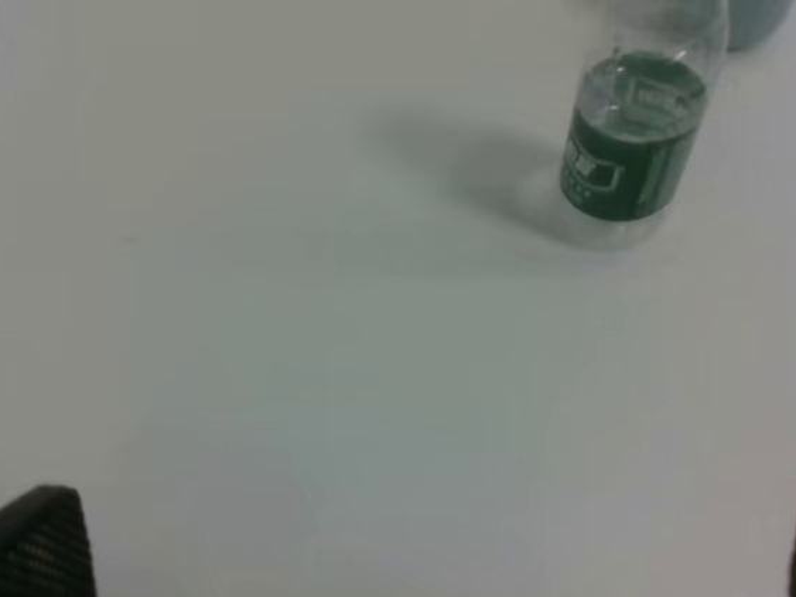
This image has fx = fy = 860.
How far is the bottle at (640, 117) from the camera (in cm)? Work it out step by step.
Physical size: about 5.2 cm
Opposite edges: (577, 95), (694, 137)
Size in pixels = sqrt((694 - 577)^2 + (137 - 95)^2) = 124 px
Distance = focal length * physical size / size in pixels = 860 * 5.2 / 124 = 36.1 cm
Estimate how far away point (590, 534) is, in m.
0.316
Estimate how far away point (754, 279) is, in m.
0.390
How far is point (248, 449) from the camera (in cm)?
34.2
